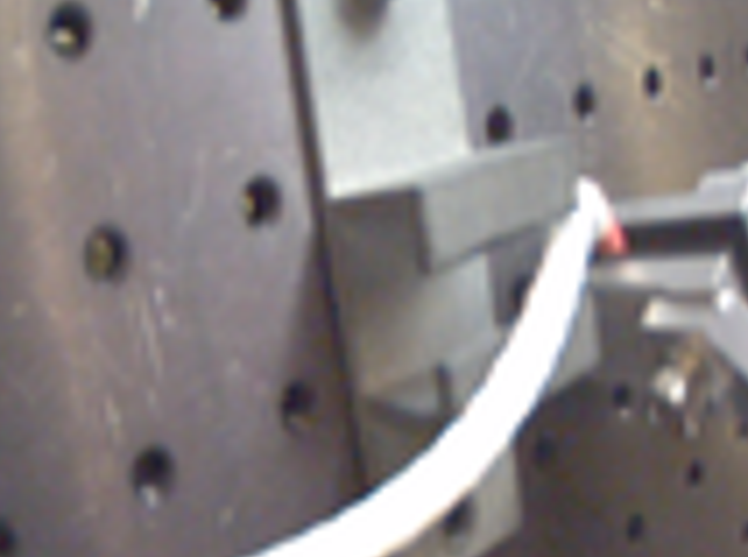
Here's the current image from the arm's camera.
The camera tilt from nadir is 31°.
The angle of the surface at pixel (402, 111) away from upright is 88°.
